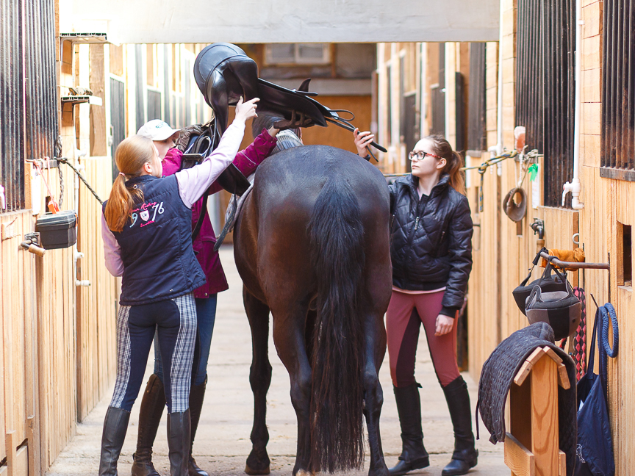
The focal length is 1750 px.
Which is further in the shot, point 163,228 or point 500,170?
point 500,170

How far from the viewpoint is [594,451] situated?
19.8ft

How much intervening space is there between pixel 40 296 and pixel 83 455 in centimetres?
113

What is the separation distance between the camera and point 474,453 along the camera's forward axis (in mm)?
8386

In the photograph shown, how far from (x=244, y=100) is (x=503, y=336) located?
3.16 m

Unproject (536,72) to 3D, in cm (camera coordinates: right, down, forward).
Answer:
(113, -86, 904)

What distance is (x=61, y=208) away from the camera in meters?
8.95

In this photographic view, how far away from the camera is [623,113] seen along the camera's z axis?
594 centimetres

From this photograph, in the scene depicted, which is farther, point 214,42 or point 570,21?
point 214,42

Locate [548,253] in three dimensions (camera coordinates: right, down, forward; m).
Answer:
(0.87, 0.06, 6.59)

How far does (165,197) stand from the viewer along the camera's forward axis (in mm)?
7008

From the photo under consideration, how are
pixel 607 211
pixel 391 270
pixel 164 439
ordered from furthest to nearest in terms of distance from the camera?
pixel 164 439 → pixel 391 270 → pixel 607 211

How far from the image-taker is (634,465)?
5591 mm

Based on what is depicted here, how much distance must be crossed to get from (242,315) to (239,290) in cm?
362

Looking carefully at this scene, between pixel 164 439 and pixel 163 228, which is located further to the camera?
pixel 164 439

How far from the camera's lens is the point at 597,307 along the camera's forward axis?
6408 millimetres

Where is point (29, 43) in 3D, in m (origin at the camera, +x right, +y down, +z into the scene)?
(-1.33, -0.90, 8.12)

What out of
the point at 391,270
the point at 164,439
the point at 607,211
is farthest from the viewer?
the point at 164,439

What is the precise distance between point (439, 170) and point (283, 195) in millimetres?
1461

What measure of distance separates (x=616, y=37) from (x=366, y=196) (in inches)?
53.3

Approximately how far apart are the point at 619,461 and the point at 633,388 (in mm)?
406

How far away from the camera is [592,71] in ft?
21.7

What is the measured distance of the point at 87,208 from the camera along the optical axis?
10312mm
